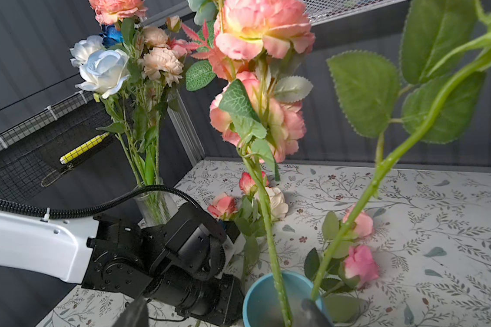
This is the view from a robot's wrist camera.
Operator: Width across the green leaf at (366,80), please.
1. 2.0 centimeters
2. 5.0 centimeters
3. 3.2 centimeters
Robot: 3. 3.2 centimeters
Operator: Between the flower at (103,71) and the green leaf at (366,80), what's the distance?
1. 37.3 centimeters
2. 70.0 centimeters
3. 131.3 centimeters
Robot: 1. 37.3 centimeters
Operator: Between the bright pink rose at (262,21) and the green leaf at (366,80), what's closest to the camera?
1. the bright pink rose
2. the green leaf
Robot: 2. the green leaf
